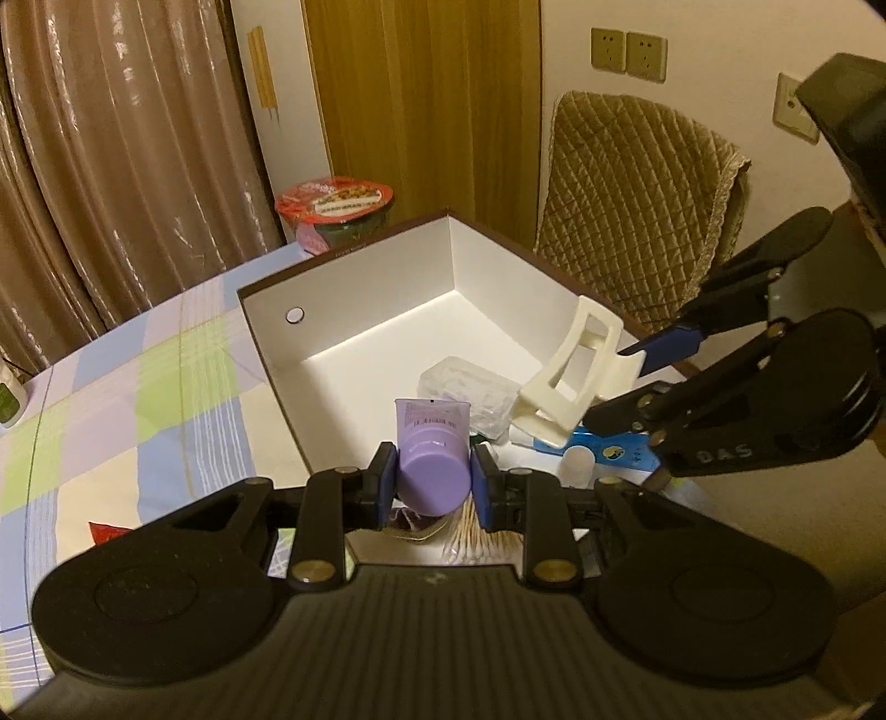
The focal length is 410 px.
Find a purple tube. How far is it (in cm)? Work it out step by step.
Pixel: (432, 428)
Opposite edges: (432, 399), (433, 516)
Span in the image = sqrt((433 - 432)^2 + (516 - 399)^2) = 117 px
True span ≈ 4.4 cm
Distance = focal length * true span / span in the image = 410 * 4.4 / 117 = 15.4 cm
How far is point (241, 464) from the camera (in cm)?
35.3
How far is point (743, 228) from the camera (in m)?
0.533
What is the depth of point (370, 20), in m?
0.505
